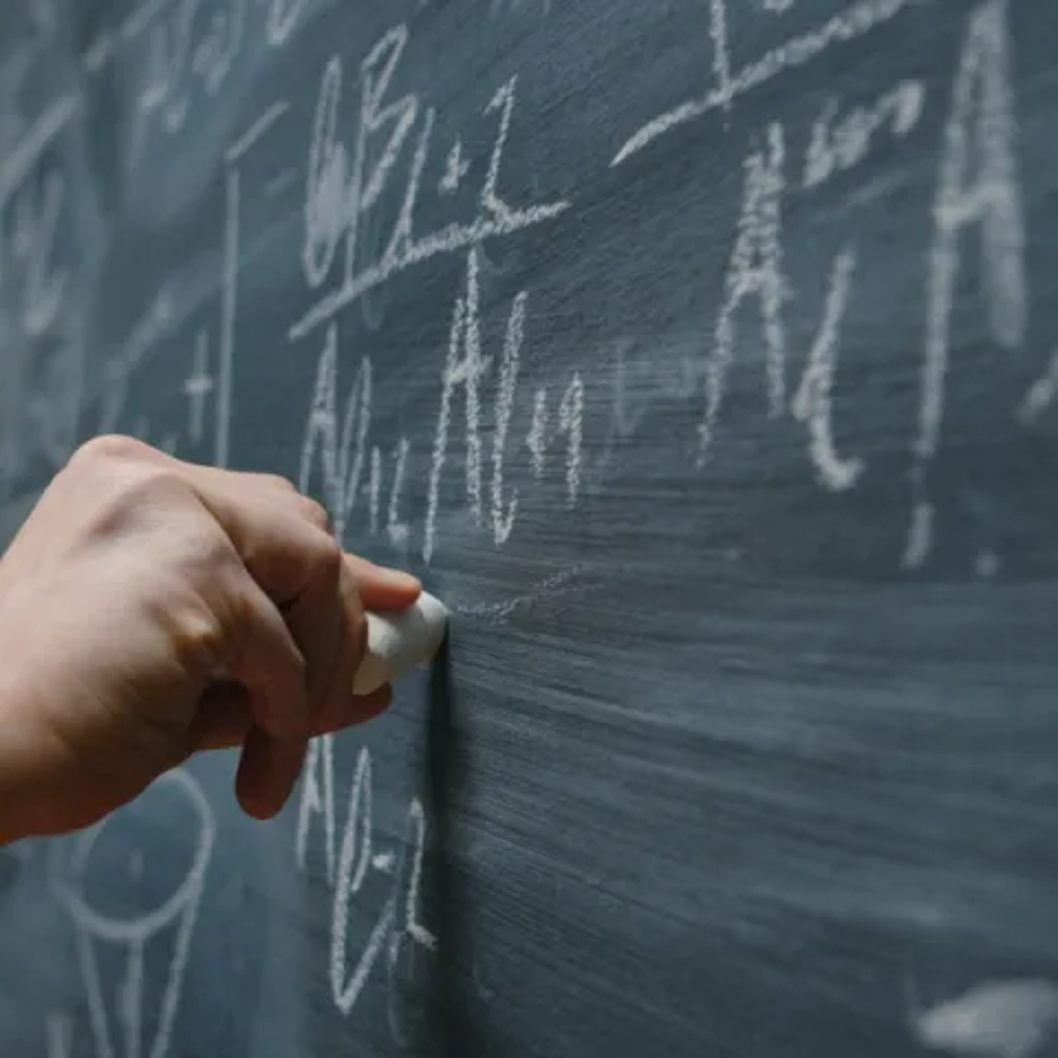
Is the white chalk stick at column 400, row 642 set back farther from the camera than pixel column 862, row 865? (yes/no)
Yes.
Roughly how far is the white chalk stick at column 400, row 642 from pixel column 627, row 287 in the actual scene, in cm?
That's roughly 9.3 cm.
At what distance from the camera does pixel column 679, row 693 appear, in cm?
Looks like 37.5 cm.
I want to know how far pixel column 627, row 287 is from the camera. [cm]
Somewhere near 39.1 cm.
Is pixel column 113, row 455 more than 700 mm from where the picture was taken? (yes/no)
No.
